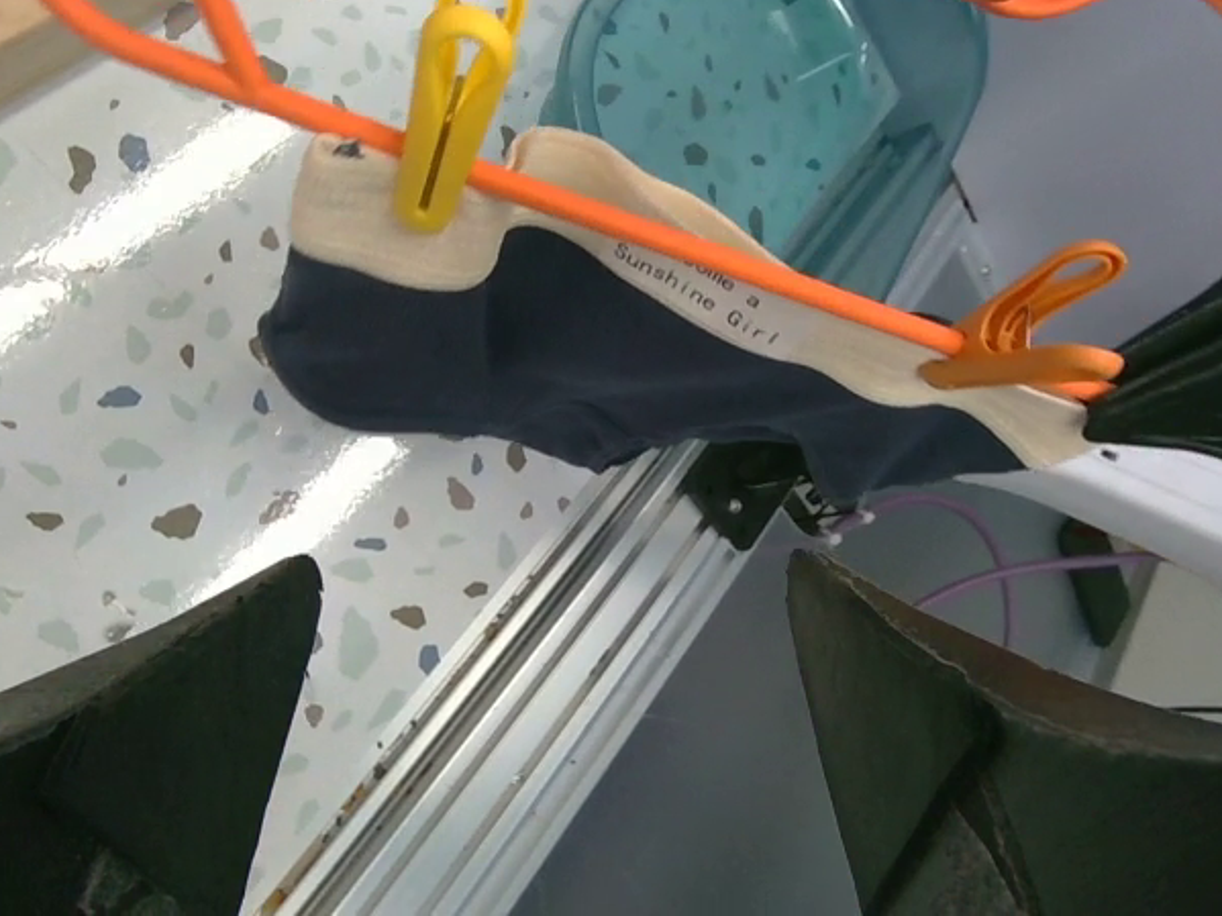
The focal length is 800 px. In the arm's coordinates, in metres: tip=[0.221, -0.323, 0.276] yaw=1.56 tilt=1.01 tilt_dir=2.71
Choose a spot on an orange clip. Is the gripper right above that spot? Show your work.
Orange clip: pixel (996, 355)
Spot straight below the gripper: (266, 503)
Error right in the image ≈ 0.111 m
Error up in the image ≈ 0.045 m
Image right, in the arm's axes = (cos(yaw), sin(yaw)) = (cos(1.56), sin(1.56)) = (0.011, 1.000)
Image up, in the arm's axes = (-sin(yaw), cos(yaw)) = (-1.000, 0.011)
Move = error right × image right + error up × image up = 0.111 × (0.011, 1.000) + 0.045 × (-1.000, 0.011) = (-0.044, 0.111) m
Target = tip + move = (0.221, -0.323) + (-0.044, 0.111) = (0.177, -0.212) m
Distance to move = √((-0.044)² + 0.111²) = 0.119 m
Lined up (within 0.02 m)? 0.119 ≥ 0.02, so no
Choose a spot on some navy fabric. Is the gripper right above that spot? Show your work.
Navy fabric: pixel (555, 360)
Spot straight below the gripper: (266, 503)
Error right in the image ≈ 0.062 m
Error up in the image ≈ 0.055 m
Image right, in the arm's axes = (cos(yaw), sin(yaw)) = (cos(1.56), sin(1.56)) = (0.011, 1.000)
Image up, in the arm's axes = (-sin(yaw), cos(yaw)) = (-1.000, 0.011)
Move = error right × image right + error up × image up = 0.062 × (0.011, 1.000) + 0.055 × (-1.000, 0.011) = (-0.054, 0.063) m
Target = tip + move = (0.221, -0.323) + (-0.054, 0.063) = (0.167, -0.260) m
Distance to move = √((-0.054)² + 0.063²) = 0.083 m
Lined up (within 0.02 m)? 0.083 ≥ 0.02, so no
